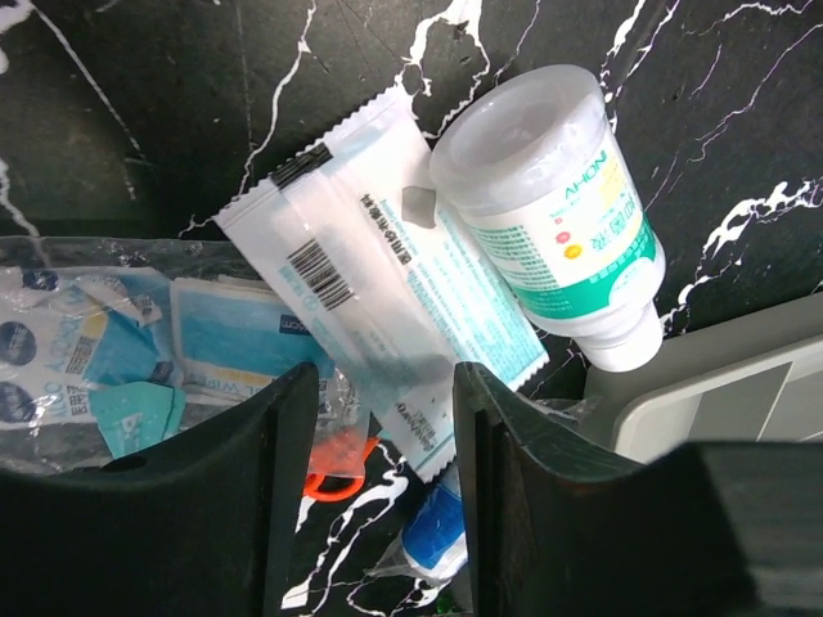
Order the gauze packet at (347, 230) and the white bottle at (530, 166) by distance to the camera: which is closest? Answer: That would be the white bottle.
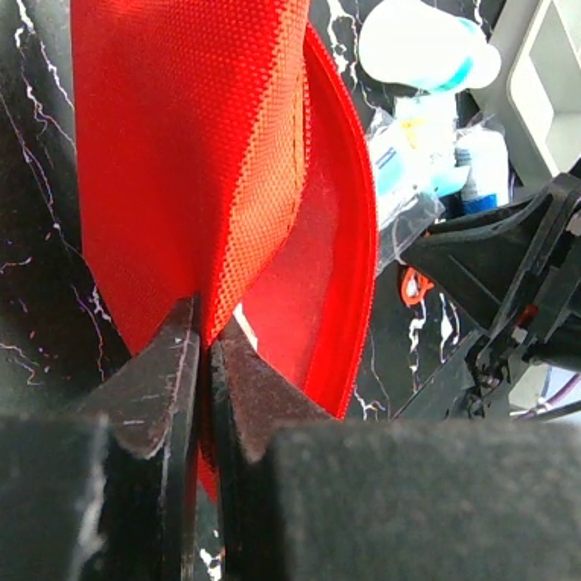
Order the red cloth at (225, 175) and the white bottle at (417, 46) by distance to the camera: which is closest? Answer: That would be the red cloth.
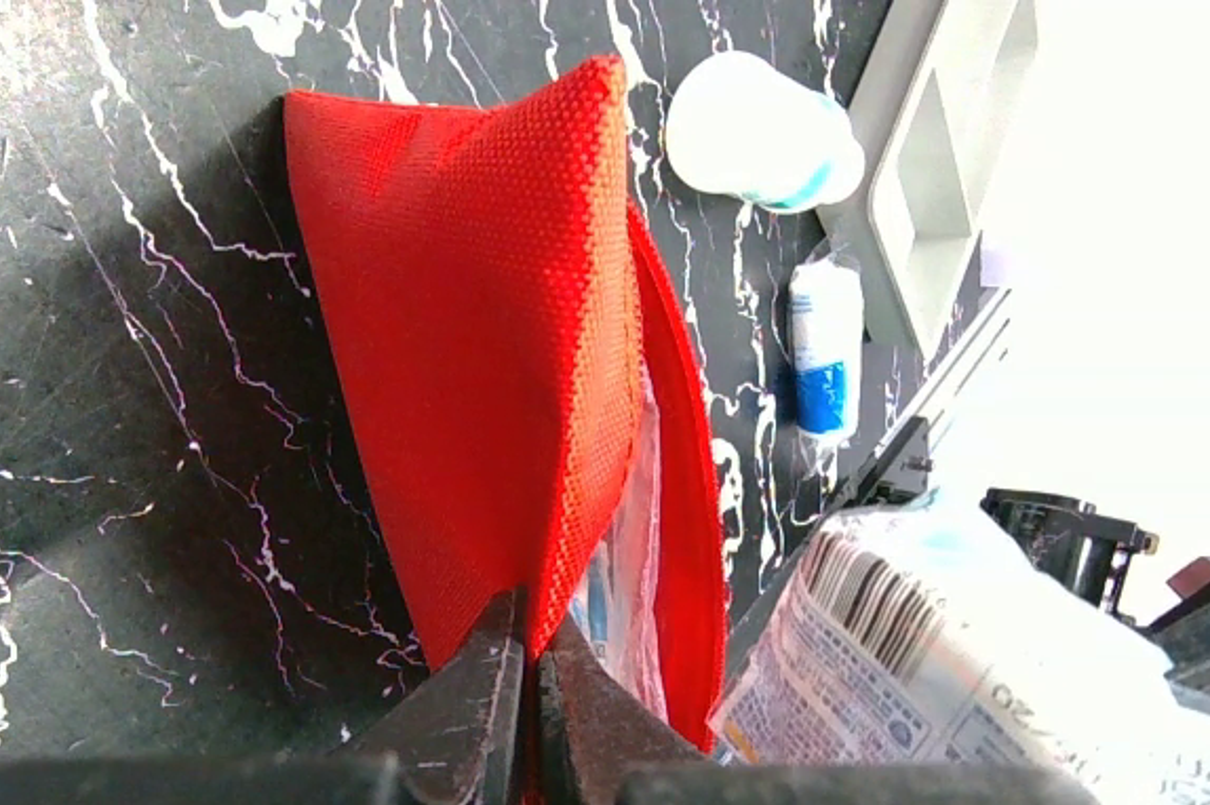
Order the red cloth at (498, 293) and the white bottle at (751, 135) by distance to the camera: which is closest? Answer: That would be the red cloth.
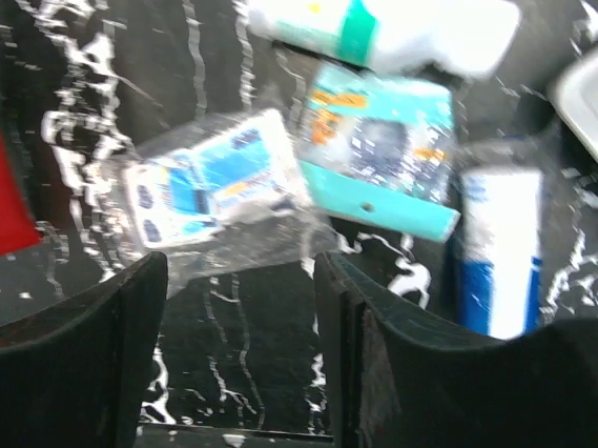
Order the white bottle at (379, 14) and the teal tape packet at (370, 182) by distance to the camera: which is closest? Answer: That would be the white bottle.
